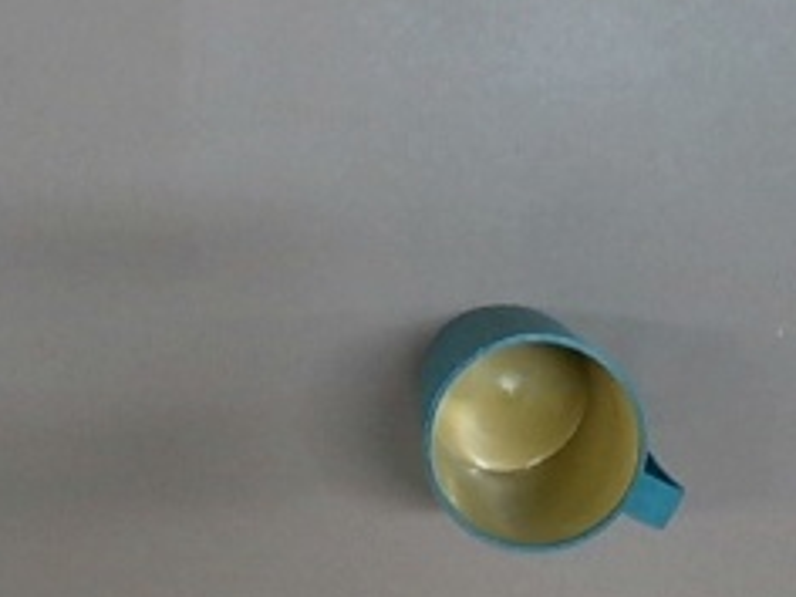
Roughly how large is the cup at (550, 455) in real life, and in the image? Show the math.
Actual size: about 9.6 cm
Edges: (522, 310), (568, 545)
Apparent size = sqrt((568 - 522)^2 + (545 - 310)^2) = 239 px
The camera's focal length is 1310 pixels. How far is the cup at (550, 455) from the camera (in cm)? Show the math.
Depth = focal length * actual size / apparent size = 1310 * 9.6 / 239 = 52.6 cm
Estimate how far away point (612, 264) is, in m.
0.56
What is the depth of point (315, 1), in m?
0.55
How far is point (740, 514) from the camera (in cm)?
58.0
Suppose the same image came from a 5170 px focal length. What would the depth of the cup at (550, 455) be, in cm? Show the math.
Depth = focal length * actual size / apparent size = 5170 * 9.6 / 239 = 207.7 cm
